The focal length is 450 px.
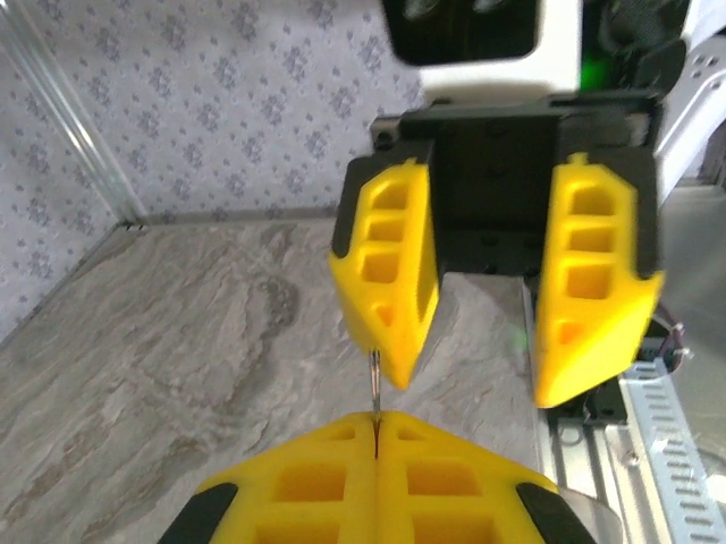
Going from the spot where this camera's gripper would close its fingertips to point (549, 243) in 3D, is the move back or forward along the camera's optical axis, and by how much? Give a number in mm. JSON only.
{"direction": "forward", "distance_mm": 22}

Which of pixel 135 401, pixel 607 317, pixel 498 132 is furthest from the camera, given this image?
pixel 135 401

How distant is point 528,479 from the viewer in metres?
0.064

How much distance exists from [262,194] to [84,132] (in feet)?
1.059

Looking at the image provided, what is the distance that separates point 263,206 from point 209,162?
123 mm

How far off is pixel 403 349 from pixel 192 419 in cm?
44.9

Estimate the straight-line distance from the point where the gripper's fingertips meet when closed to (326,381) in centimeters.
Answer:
41.5

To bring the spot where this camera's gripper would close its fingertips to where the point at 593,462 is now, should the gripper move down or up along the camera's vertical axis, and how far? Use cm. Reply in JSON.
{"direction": "down", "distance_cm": 13.1}

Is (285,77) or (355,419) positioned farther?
(285,77)

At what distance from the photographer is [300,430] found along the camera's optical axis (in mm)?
456

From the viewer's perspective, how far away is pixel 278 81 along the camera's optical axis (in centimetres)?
67.3

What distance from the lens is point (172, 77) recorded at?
0.696 meters

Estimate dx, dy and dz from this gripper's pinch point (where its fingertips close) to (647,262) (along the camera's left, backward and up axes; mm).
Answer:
(-65, -13, 37)

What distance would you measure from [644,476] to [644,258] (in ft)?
1.172

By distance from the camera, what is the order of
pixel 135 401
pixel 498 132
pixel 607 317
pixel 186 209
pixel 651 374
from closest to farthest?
pixel 607 317 → pixel 498 132 → pixel 651 374 → pixel 135 401 → pixel 186 209

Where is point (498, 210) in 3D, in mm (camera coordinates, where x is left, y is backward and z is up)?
(-47, -161, 23)

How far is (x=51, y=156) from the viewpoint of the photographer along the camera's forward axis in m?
0.741

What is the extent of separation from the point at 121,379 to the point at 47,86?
0.511m

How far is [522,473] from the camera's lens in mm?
67

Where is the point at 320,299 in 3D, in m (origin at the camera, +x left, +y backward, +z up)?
(0.064, -0.596, -0.036)

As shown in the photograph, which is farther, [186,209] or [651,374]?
[186,209]

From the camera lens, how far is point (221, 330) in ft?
1.915

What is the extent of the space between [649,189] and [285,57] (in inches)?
25.16

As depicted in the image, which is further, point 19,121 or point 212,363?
point 19,121

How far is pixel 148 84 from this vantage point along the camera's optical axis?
27.96 inches

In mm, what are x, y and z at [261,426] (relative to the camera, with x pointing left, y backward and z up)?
(112, -466, -162)

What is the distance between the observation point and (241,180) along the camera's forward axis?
0.809 metres
